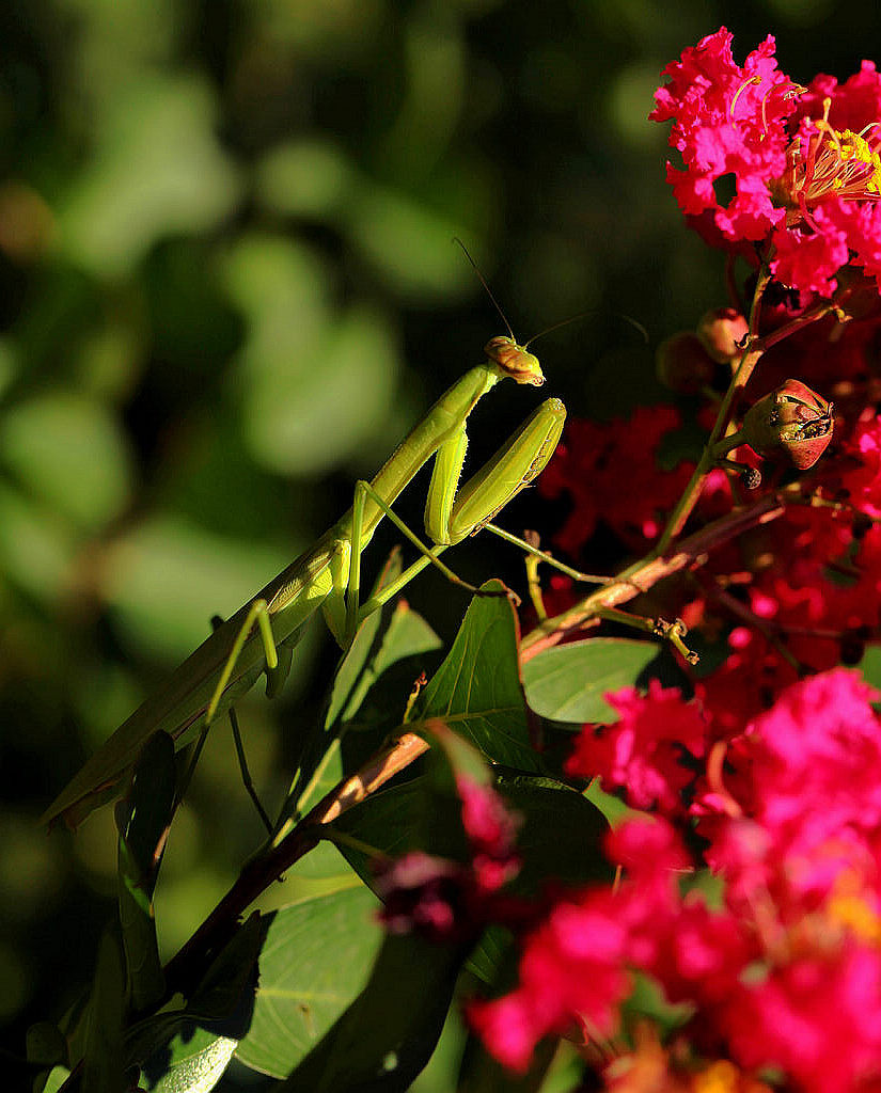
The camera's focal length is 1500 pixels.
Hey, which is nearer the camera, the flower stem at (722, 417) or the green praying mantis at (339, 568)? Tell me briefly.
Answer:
The flower stem is the nearer one.
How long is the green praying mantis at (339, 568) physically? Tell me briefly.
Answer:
I make the green praying mantis at (339, 568) about 0.083 m.
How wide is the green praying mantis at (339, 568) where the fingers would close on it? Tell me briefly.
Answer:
I'd put it at 0.011 m.
